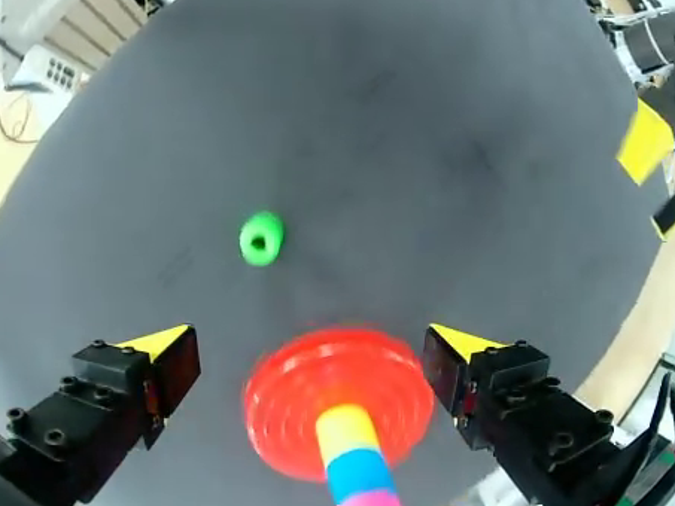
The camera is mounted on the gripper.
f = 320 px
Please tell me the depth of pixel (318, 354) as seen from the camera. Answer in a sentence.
Looking through the camera, pixel (318, 354) is about 23.7 centimeters away.

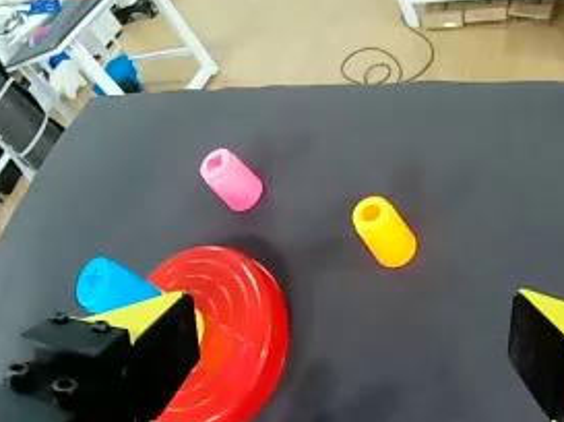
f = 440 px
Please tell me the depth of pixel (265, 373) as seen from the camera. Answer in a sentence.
Looking through the camera, pixel (265, 373) is about 30.9 centimeters away.

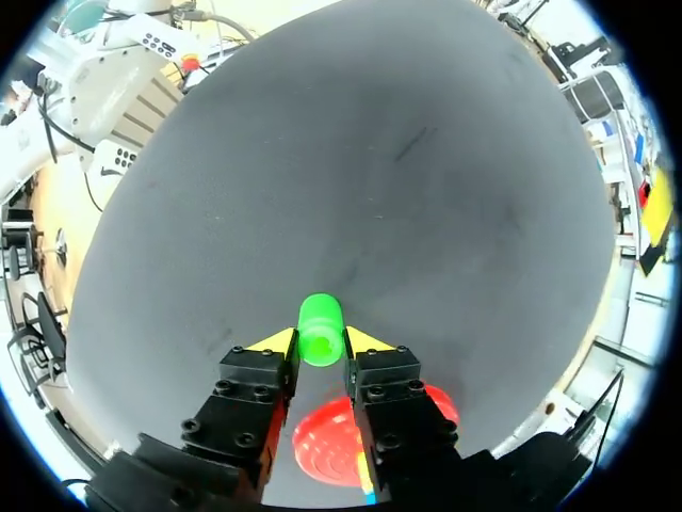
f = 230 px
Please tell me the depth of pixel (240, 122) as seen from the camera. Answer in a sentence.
Looking through the camera, pixel (240, 122) is about 15.2 centimeters away.

